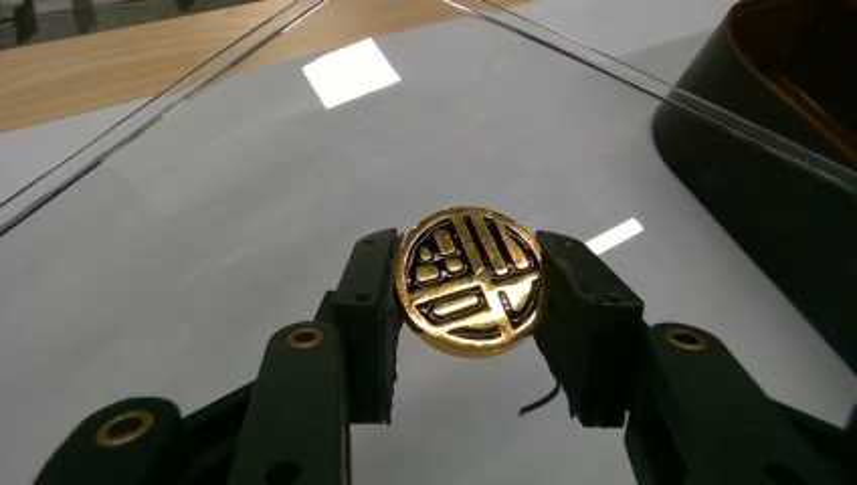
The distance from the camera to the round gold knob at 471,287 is 8 centimeters.
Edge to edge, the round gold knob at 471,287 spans 3 centimeters.
